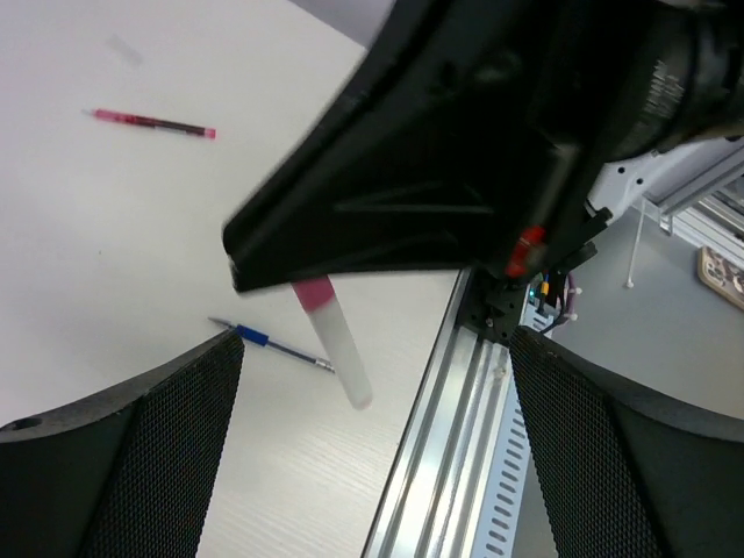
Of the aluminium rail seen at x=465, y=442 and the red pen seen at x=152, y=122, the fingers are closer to the aluminium rail.
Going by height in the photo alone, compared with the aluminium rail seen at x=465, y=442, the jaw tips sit higher.
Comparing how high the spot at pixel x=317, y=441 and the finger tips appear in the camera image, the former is lower.
